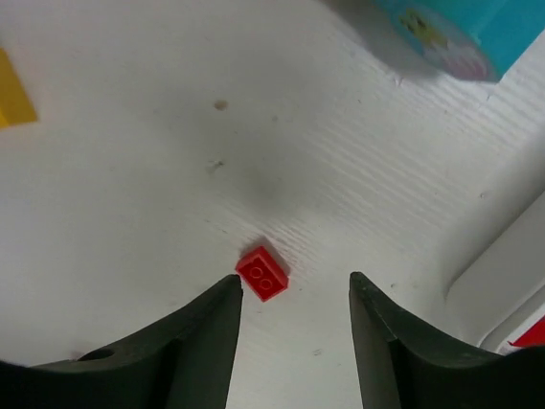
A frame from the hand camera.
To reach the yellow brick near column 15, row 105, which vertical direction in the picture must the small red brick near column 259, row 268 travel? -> up
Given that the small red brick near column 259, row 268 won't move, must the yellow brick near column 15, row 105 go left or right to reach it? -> right
